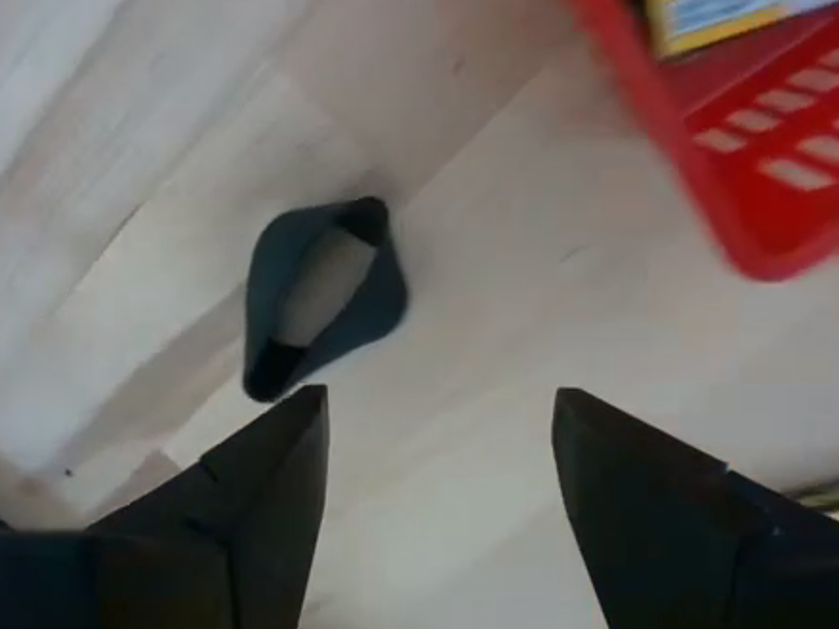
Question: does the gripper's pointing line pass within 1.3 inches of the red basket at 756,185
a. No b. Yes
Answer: a

